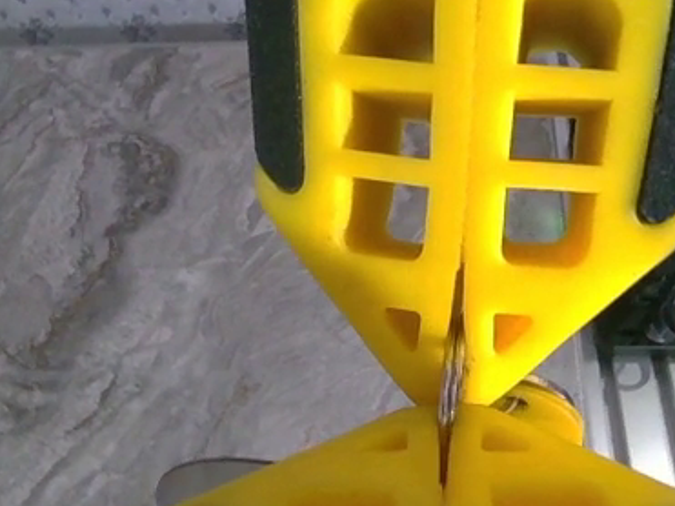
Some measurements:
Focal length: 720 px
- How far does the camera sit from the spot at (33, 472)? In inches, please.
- Around 16.2 inches
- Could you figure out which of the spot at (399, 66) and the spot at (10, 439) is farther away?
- The spot at (10, 439)
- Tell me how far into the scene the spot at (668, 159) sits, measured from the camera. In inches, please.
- Around 2.9 inches
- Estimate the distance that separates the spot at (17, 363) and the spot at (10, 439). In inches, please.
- Around 2.1 inches
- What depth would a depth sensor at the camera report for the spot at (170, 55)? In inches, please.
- Around 26.8 inches
